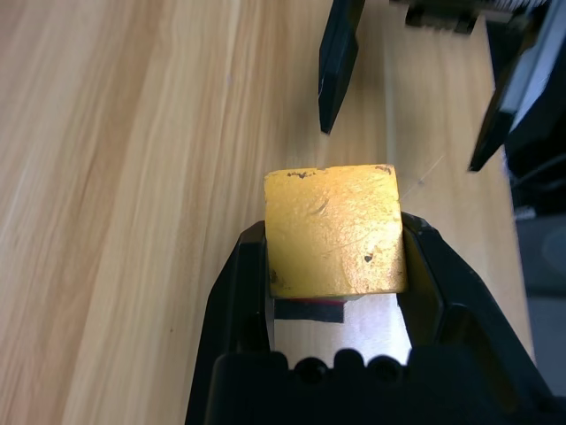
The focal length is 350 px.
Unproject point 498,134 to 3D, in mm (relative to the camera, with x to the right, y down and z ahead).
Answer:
(96, -36, 154)

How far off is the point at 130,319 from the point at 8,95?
0.793 feet

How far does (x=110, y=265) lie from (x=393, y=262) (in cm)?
22.7

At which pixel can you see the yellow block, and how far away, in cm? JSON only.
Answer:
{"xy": [336, 232], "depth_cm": 10.9}

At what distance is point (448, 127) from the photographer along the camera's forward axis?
0.921 ft

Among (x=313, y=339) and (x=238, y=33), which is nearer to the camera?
(x=313, y=339)

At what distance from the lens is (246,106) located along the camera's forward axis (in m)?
0.299

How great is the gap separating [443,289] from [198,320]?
0.654 ft

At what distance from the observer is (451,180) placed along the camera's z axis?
0.267 meters

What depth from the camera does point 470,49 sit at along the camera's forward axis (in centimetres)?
30.3

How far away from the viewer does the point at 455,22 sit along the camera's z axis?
0.176 metres

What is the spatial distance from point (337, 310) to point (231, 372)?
0.189 metres

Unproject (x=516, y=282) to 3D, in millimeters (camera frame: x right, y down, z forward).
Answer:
(162, 46, 240)

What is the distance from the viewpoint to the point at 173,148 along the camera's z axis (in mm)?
290

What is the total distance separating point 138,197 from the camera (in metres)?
0.279

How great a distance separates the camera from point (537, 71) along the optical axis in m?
0.146

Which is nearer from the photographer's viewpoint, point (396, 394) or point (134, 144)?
point (396, 394)

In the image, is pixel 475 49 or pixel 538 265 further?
pixel 538 265
